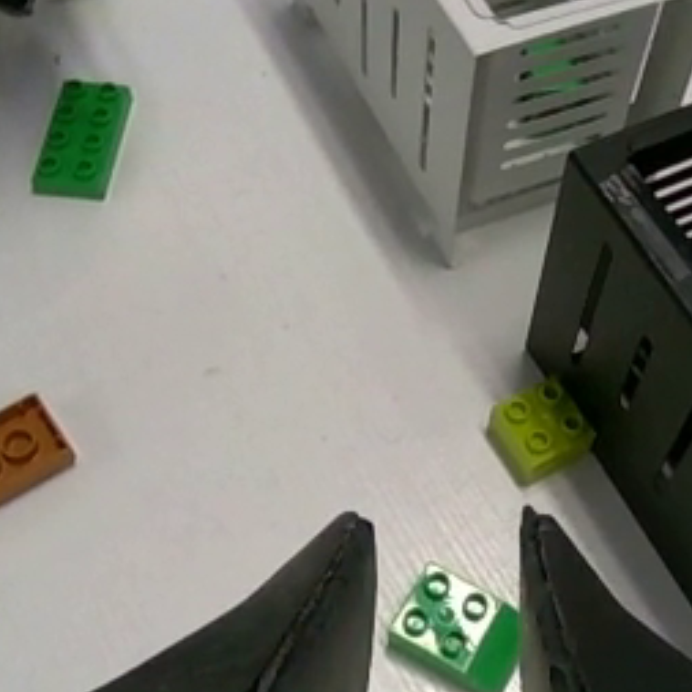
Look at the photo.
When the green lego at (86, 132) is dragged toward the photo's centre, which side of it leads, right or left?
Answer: right
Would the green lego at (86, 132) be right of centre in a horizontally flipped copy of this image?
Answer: yes
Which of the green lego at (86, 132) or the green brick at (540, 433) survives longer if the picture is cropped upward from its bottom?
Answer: the green lego
